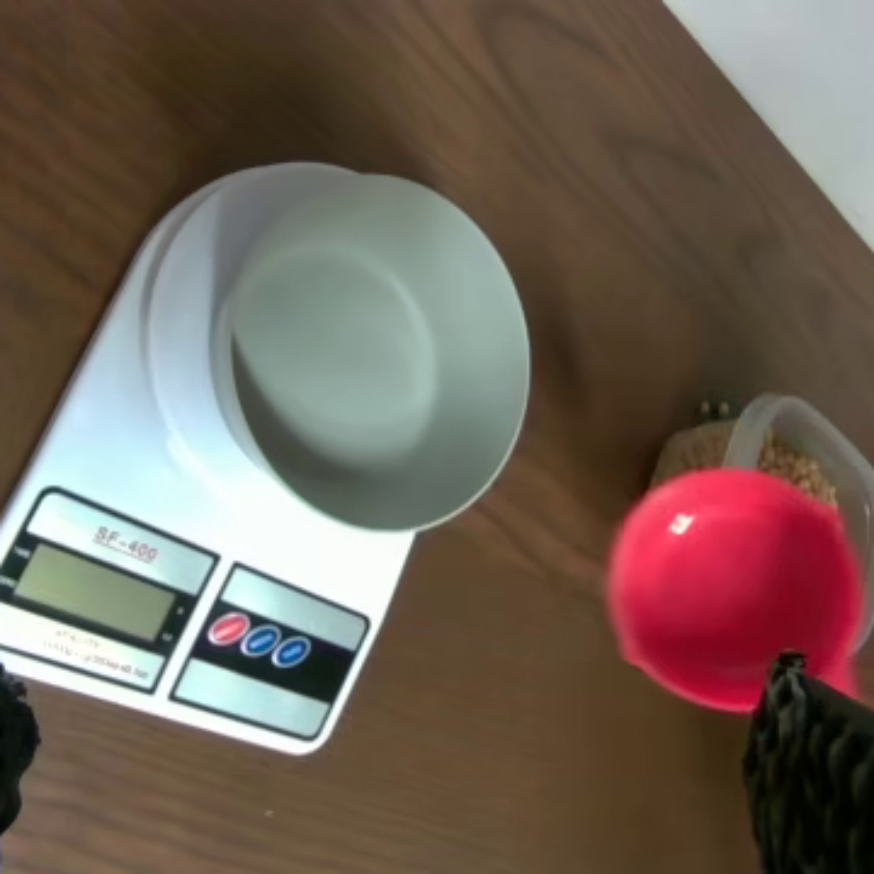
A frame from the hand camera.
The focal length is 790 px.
the scale @ (173, 593) offset from gripper (L/R):
Left: 3.2 inches
TCP advance needed to reach the scale @ (173, 593):
6.4 inches
approach-axis distance from fingertips to the red scoop @ (734, 574):
4.4 inches
the red scoop @ (734, 574) L/R of the jaws:
Right
